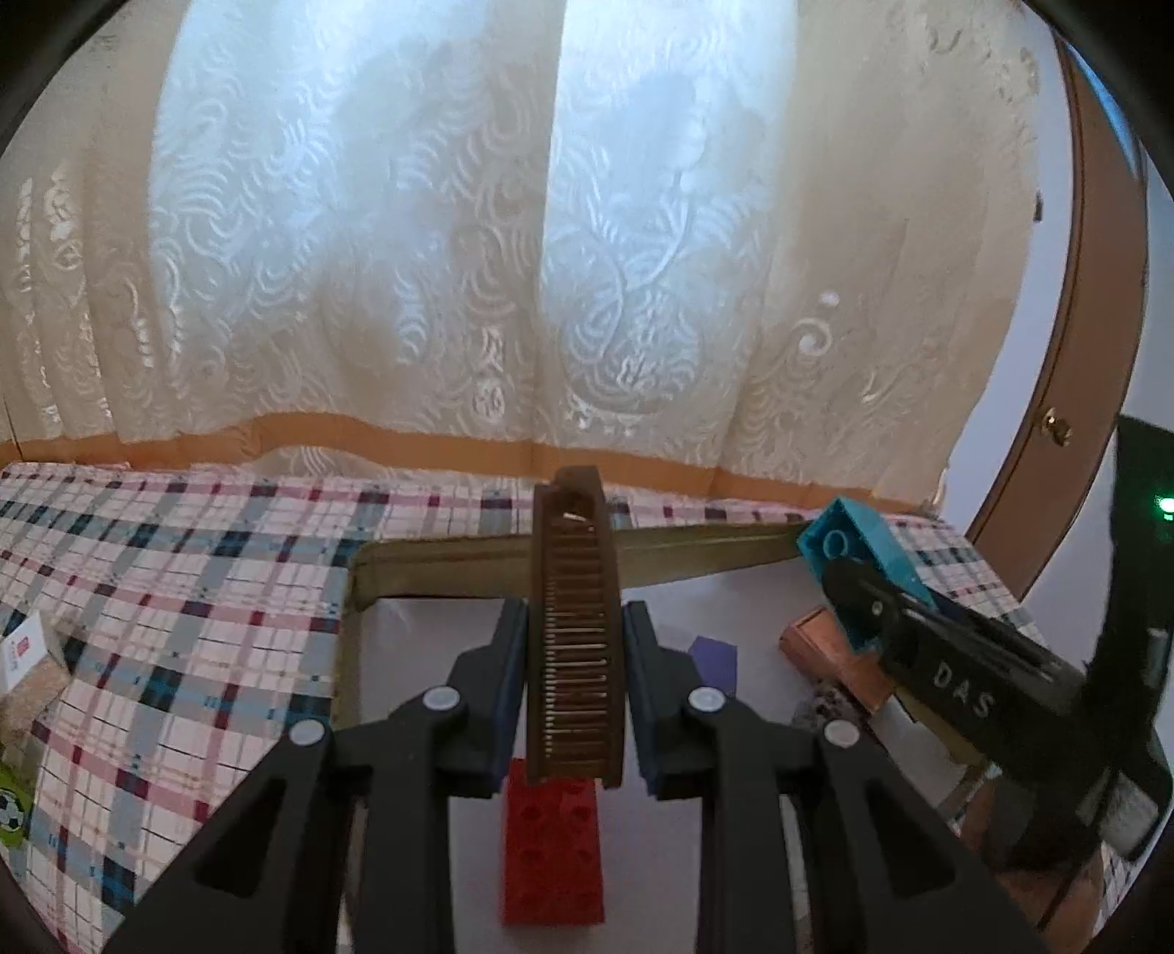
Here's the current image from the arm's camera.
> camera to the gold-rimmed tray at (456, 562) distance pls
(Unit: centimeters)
20.4 cm
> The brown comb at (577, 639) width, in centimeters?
2.3 cm
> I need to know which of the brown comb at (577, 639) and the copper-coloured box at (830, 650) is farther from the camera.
the copper-coloured box
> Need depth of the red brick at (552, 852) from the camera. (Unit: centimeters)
11.1 cm
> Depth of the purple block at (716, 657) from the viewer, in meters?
0.173 m
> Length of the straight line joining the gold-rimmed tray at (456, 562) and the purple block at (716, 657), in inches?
4.9 in
